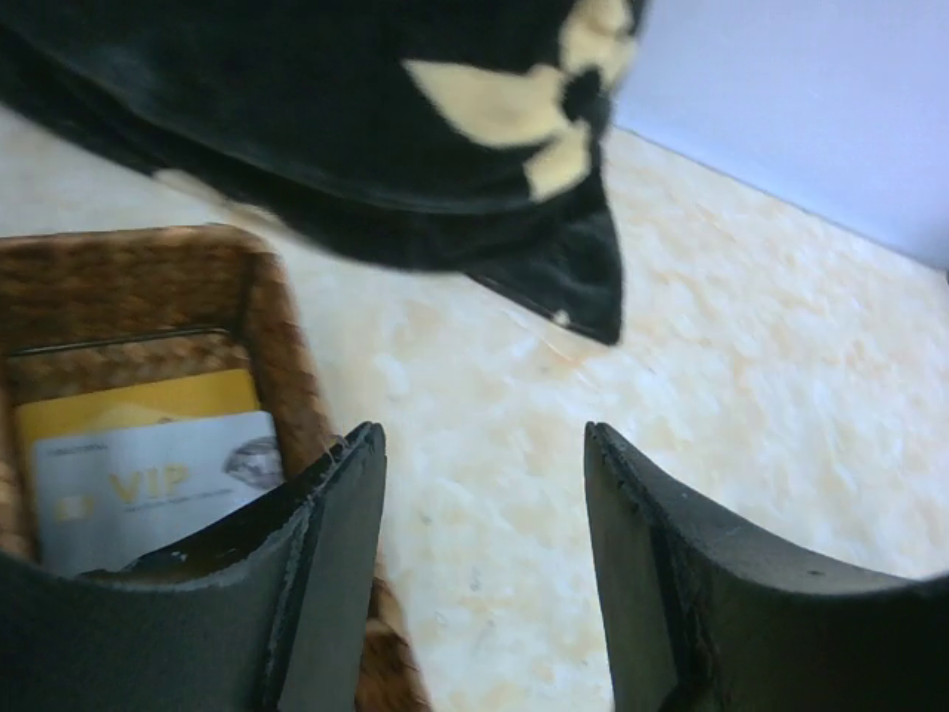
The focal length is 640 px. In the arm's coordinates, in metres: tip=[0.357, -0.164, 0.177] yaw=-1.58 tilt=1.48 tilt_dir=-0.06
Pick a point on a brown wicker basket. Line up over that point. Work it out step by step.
Brown wicker basket: pixel (39, 319)
Where the gripper would land: (314, 594)
Error right in the image: about -0.127 m
Error up in the image: about 0.081 m
Image right, in the arm's axes = (cos(yaw), sin(yaw)) = (cos(-1.58), sin(-1.58)) = (-0.009, -1.000)
Image up, in the arm's axes = (-sin(yaw), cos(yaw)) = (1.000, -0.009)
Move = error right * image right + error up * image up = -0.127 * (-0.009, -1.000) + 0.081 * (1.000, -0.009) = (0.082, 0.126) m
Goal = tip + move = (0.357, -0.164) + (0.082, 0.126) = (0.439, -0.038) m
Length of the move = sqrt(0.082^2 + 0.126^2) = 0.150 m
Lined up before moving (within 0.02 m)? 0.150 >= 0.02, so no
